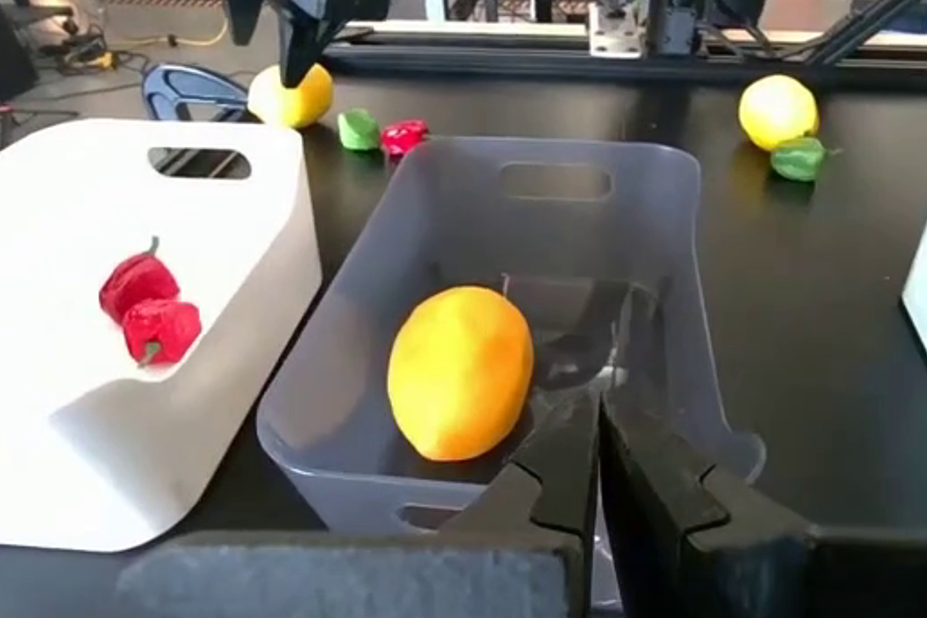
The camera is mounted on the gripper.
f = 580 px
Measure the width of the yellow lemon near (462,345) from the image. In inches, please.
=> Something like 2.1 inches.
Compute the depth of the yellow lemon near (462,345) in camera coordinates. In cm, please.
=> Estimated at 21.0 centimeters.
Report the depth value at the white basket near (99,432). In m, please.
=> That's 0.174 meters.
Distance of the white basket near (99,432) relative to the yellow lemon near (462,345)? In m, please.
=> Looks like 0.113 meters.
